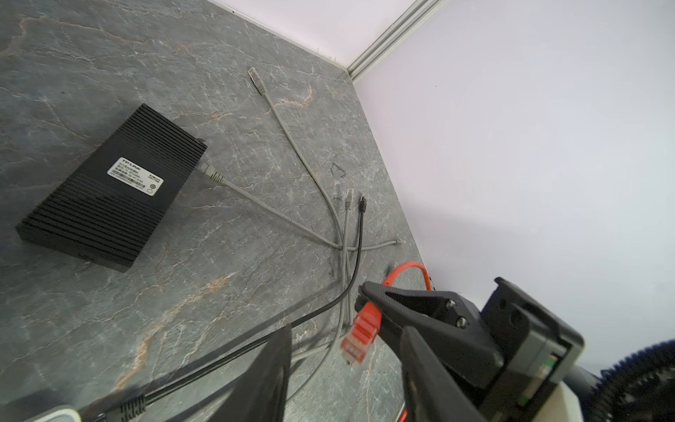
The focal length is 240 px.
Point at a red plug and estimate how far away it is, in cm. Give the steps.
Pixel: (364, 330)
Endpoints: (350, 328), (373, 340)
Size in pixels = sqrt((373 - 350)^2 + (340 - 328)^2) = 26 px
Real size ≈ 1.3 cm
Distance from the camera = focal length * real size / size in pixels = 240 * 1.3 / 26 = 12.0 cm
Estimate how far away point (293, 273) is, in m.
0.336
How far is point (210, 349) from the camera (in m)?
0.236
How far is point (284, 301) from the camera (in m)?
0.311
